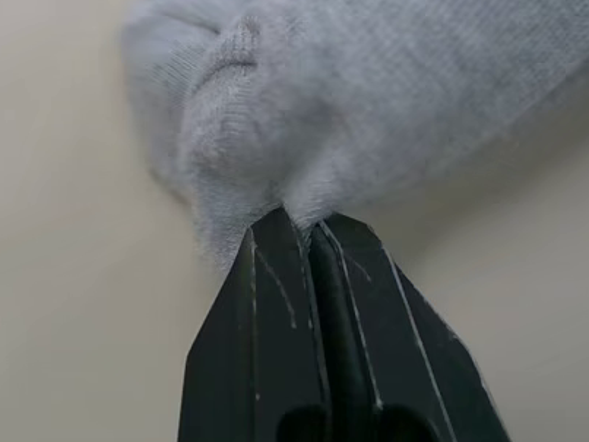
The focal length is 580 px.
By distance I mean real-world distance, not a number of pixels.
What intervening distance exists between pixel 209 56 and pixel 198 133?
0.51 inches

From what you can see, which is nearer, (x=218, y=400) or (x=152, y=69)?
(x=218, y=400)

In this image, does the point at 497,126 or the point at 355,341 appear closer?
the point at 355,341

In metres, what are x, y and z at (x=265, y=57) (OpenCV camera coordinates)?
(-0.004, -0.023, 0.081)

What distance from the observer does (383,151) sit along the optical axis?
0.082m

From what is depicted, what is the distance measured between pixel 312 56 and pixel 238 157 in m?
0.018

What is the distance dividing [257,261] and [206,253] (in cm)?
2.4

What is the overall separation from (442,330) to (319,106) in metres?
0.034

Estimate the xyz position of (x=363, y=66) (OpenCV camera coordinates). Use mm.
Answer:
(9, -21, 79)

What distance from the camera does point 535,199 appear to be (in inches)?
3.61

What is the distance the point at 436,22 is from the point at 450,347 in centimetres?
4.3

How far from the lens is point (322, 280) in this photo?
0.247 feet

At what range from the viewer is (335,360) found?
2.63 inches

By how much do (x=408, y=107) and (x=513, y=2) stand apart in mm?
20

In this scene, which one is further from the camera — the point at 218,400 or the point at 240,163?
the point at 240,163

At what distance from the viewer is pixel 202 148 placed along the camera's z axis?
0.285 ft

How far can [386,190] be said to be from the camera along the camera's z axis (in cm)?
8.7

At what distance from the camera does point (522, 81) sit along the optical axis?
0.086 meters

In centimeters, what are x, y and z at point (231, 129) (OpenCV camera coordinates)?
(-0.9, -1.3, 8.4)

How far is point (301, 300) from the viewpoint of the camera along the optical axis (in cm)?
6.9

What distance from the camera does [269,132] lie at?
8.3 centimetres
